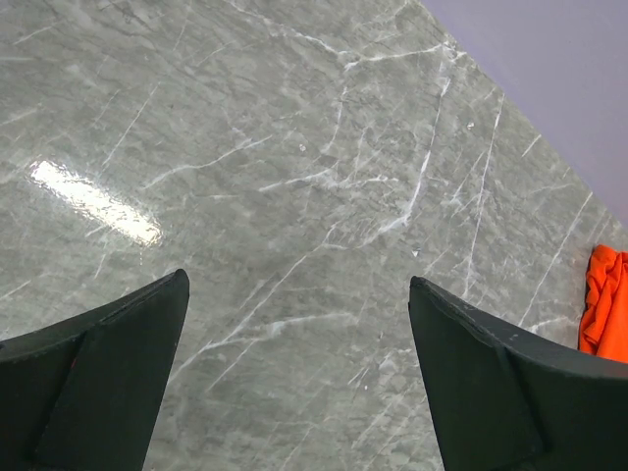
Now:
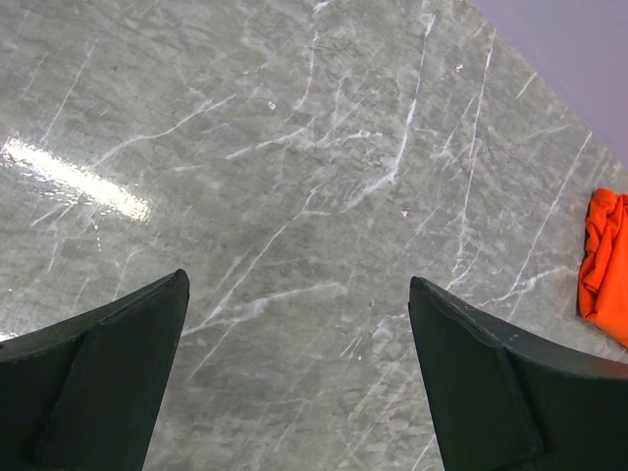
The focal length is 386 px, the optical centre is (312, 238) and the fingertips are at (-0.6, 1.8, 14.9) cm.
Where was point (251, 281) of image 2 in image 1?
[271, 304]
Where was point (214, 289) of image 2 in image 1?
[237, 309]
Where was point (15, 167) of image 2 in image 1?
[78, 184]
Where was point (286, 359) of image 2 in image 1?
[297, 382]
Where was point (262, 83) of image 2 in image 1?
[295, 128]
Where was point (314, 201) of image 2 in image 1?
[333, 236]
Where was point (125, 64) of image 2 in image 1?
[180, 103]
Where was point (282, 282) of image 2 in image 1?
[299, 307]
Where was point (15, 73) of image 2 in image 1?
[89, 105]
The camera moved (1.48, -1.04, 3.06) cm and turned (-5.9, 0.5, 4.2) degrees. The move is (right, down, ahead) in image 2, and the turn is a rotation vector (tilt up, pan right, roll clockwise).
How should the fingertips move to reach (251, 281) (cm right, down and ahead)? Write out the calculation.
In image 1: (271, 304)
Lens distortion: small
With the camera's turn undone = (271, 304) rotated by (5.9, -0.5, -4.2) degrees = (272, 267)
Shift in x = 272 - 251 = 21 px
Pixels from centre = 272 - 312 = -40 px
Depth = (focal length * move right - pixels from centre * move ahead) / shift = (386 * 1.48 - (-40) * 3.06) / 21 = (571.28 - (-122.4)) / 21 = 693.68 / 21 = 33.0 cm
Right of the camera = (x - centre x) * depth / focal length = (251 - 312) * 33.0 / 386 = -5.2 cm
Down from the camera = (y - centre y) * depth / focal length = (281 - 238) * 33.0 / 386 = 3.7 cm
From the fingertips = (right, down, depth) - fingertips = (-5.2, 3.7, 33.0) - (-0.6, 1.8, 14.9) = (-4.6, 1.9, 18.1) cm
Is that point where the fingertips would close? no
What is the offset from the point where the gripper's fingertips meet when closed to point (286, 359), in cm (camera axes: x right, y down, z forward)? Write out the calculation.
In image 1: (297, 382)
Lens distortion: small
With the camera's turn undone = (297, 382) rotated by (5.9, -0.5, -4.2) degrees = (303, 339)
Shift in y = 339 - 359 = -20 px
Pixels from centre = 339 - 238 = 101 px
Depth = (focal length * move down - pixels from centre * move ahead) / shift = (386 * (-1.04) - 101 * 3.06) / (-20) = (-401.44 - 309.06) / (-20) = -710.5 / (-20) = 35.5 cm
Right of the camera = (x - centre x) * depth / focal length = (286 - 312) * 35.5 / 386 = -2.4 cm
Down from the camera = (y - centre y) * depth / focal length = (359 - 238) * 35.5 / 386 = 11.1 cm
From the fingertips = (right, down, depth) - fingertips = (-2.4, 11.1, 35.5) - (-0.6, 1.8, 14.9) = (-1.8, 9.3, 20.6) cm
Is that point where the fingertips would close? no
